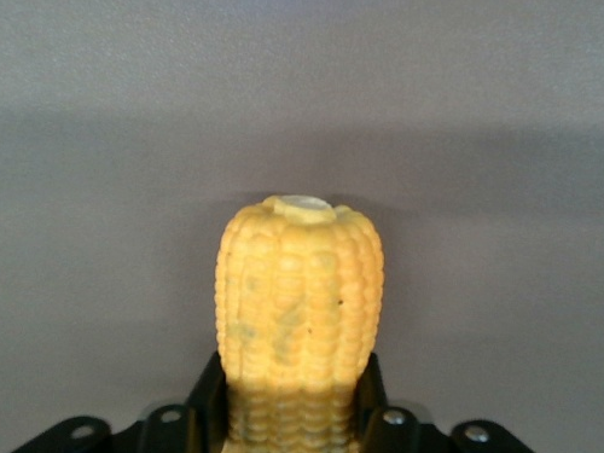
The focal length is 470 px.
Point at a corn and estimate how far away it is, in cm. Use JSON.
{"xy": [298, 274], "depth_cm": 12.3}
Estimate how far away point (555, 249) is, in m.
0.164
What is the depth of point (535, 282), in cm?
16.7
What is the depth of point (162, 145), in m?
0.158
